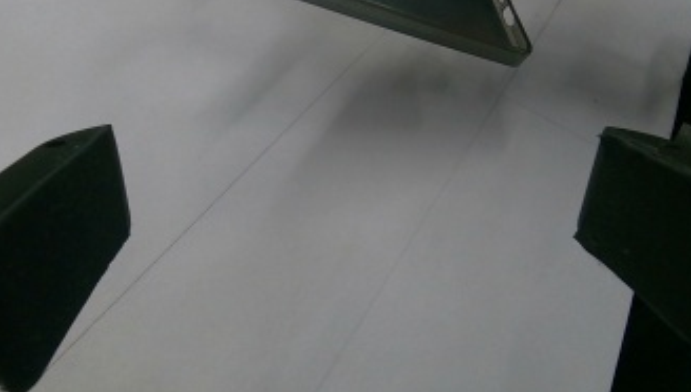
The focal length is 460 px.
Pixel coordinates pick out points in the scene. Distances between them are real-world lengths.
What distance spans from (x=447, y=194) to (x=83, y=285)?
20.9 centimetres

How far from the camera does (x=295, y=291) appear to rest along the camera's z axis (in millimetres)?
212

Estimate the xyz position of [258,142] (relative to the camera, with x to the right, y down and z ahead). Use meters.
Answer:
(-0.049, -0.030, 0.254)

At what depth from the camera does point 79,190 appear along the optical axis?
0.236 feet

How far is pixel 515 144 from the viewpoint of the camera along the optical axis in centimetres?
28.8

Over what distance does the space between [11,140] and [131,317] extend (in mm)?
120

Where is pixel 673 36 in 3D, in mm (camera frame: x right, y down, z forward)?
(270, -132, 384)

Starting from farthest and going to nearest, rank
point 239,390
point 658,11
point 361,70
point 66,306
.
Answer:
1. point 658,11
2. point 361,70
3. point 239,390
4. point 66,306

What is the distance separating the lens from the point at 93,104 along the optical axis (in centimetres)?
24.9

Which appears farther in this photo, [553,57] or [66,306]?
[553,57]

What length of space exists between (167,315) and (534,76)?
28.2 centimetres

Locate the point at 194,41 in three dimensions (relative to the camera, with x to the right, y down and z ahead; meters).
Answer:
(-0.098, -0.100, 0.288)

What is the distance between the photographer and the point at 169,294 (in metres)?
0.20

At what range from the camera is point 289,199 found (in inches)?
9.38

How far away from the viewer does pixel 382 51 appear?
12.33 inches

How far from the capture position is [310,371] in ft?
0.64

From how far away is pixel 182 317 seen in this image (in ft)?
0.65

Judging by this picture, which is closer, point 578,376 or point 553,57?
point 578,376

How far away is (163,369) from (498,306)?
155 millimetres

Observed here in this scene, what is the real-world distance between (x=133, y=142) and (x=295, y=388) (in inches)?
5.96

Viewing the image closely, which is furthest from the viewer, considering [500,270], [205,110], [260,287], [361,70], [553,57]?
[553,57]

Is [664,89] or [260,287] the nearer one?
[260,287]

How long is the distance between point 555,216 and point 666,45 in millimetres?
223
